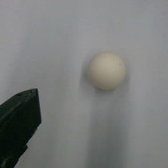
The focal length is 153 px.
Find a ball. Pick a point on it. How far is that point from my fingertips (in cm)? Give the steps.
Where the fingertips would meet: pixel (113, 94), depth: about 11.4 cm
Ball: pixel (106, 70), depth: about 14.5 cm
Ahead = object depth - fingertip depth = 14.5 - 11.4 = 3.1 cm
Right of the fingertips: about -0.4 cm
Down from the fingertips: about -2.1 cm
Total distance = sqrt(ahead^2 + right^2 + down^2) = sqrt(3.1^2 + (-0.4)^2 + (-2.1)^2) = 3.8 cm
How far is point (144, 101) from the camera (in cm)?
17.3
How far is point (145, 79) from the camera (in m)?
0.180
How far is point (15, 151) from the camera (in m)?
0.065
